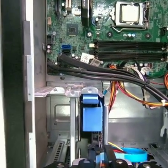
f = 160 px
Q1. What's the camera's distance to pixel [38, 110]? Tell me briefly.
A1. Pixel [38, 110] has a depth from the camera of 10.3in.

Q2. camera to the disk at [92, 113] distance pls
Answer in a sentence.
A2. The z-distance from the camera to the disk at [92, 113] is 6.5in.

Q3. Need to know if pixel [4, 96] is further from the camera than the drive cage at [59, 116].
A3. nope

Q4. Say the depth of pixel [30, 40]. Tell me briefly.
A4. The z-distance from the camera to pixel [30, 40] is 6.0in.

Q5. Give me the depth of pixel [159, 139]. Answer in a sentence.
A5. The distance between the camera and pixel [159, 139] comes out to 13.0in.

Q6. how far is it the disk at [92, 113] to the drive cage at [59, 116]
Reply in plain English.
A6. Straight-line distance, the disk at [92, 113] to the drive cage at [59, 116]: 6.7in.

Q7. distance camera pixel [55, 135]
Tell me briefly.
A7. In this image, the depth of pixel [55, 135] is roughly 12.7in.

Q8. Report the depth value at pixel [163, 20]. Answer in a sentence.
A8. Relative to the camera, pixel [163, 20] sits at a depth of 11.8in.

